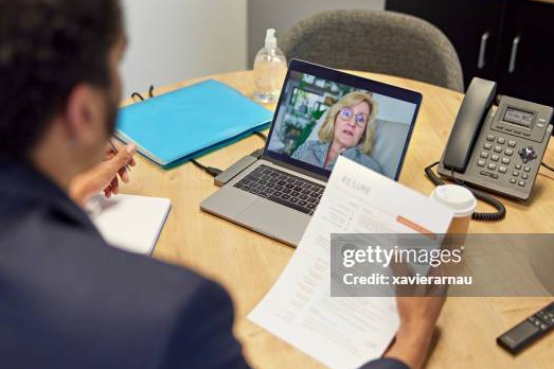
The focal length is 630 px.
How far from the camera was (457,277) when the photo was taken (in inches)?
42.5

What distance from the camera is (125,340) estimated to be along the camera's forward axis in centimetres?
55

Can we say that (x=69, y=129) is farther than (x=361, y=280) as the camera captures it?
No

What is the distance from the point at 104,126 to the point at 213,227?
1.84ft

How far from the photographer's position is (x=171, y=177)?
1345 millimetres

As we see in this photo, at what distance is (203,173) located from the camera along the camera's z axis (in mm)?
1360

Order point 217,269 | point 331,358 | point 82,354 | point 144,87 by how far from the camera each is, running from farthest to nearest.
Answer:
point 144,87
point 217,269
point 331,358
point 82,354

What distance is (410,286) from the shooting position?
945mm

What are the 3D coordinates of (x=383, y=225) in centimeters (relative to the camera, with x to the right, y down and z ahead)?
(16, 6, 96)

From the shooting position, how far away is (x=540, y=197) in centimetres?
129

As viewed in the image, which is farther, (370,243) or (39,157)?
(370,243)

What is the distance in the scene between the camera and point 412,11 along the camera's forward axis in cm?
258

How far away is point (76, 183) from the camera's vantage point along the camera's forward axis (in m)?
1.20

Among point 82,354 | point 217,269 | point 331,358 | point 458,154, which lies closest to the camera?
point 82,354

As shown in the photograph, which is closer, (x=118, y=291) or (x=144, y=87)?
(x=118, y=291)

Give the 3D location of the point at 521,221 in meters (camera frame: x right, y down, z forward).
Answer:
(0.47, 0.07, 1.22)

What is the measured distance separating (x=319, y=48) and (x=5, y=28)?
158 cm

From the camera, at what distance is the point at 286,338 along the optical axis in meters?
0.95

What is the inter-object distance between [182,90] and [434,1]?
1.28 metres

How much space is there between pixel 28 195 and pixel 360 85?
77cm

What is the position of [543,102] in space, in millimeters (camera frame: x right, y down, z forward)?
(1008, -310, 2407)

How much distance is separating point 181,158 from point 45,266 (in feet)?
2.76

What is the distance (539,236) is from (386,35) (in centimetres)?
100
